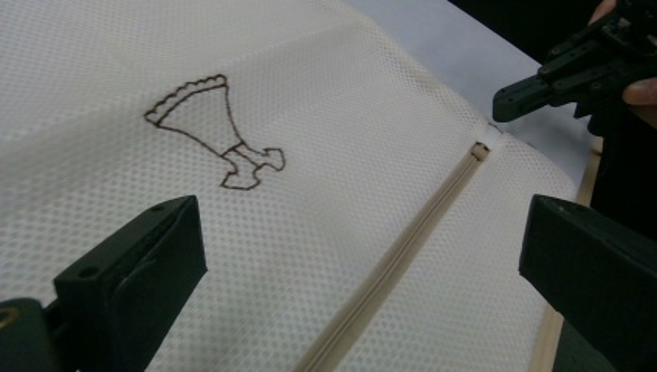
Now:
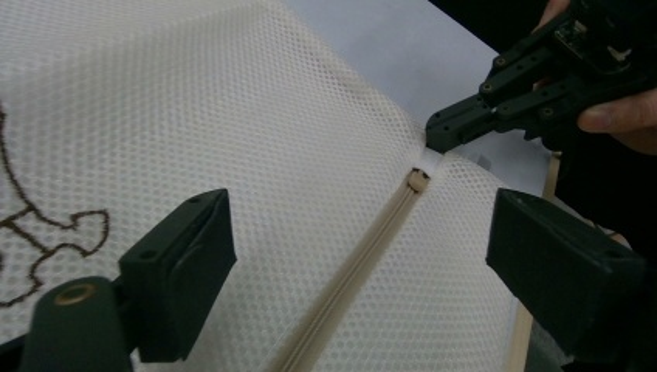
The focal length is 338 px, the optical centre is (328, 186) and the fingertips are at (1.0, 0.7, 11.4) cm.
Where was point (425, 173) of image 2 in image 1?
[486, 146]
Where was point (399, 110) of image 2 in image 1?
[463, 100]
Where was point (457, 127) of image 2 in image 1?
[520, 99]
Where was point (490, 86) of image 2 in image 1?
[547, 68]
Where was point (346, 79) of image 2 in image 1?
[422, 77]
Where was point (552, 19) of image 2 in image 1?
[600, 18]
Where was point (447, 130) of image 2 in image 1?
[511, 102]
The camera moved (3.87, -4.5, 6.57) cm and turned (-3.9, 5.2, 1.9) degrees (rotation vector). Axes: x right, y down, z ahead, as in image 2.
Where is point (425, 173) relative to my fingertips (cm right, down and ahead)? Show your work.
Same point in image 1: (486, 146)
Lens distortion: small
With the camera's turn undone = (486, 146) rotated by (3.9, -5.2, -1.9) degrees = (450, 120)
Parallax in y = 120 - 173 = -53 px
Pixels from centre = 120 - 186 = -66 px
Depth = (focal length * move down - pixels from centre * move ahead) / parallax = (338 * (-4.5) - (-66) * 6.57) / (-53) = (-1521 - (-433.62)) / (-53) = -1087.38 / (-53) = 20.5 cm
Right of the camera = (x - centre x) * depth / focal length = (425 - 328) * 20.5 / 338 = 5.9 cm
Down from the camera = (y - centre y) * depth / focal length = (173 - 186) * 20.5 / 338 = -0.8 cm
From the fingertips = (right, down, depth) - fingertips = (5.9, -0.8, 20.5) - (1.0, 0.7, 11.4) = (4.9, -1.5, 9.1) cm
If I closed now, would that point be between the fingertips? no
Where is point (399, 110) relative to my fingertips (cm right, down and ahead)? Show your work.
Same point in image 1: (463, 100)
Lens distortion: small
With the camera's turn undone = (463, 100) rotated by (3.9, -5.2, -1.9) degrees = (428, 74)
Parallax in y = 74 - 110 = -36 px
Pixels from centre = 74 - 186 = -112 px
Depth = (focal length * move down - pixels from centre * move ahead) / parallax = (338 * (-4.5) - (-112) * 6.57) / (-36) = (-1521 - (-735.84)) / (-36) = -785.16 / (-36) = 21.8 cm
Right of the camera = (x - centre x) * depth / focal length = (399 - 328) * 21.8 / 338 = 4.6 cm
Down from the camera = (y - centre y) * depth / focal length = (110 - 186) * 21.8 / 338 = -4.9 cm
From the fingertips = (right, down, depth) - fingertips = (4.6, -4.9, 21.8) - (1.0, 0.7, 11.4) = (3.6, -5.6, 10.4) cm
If I closed now, would that point be between the fingertips? no
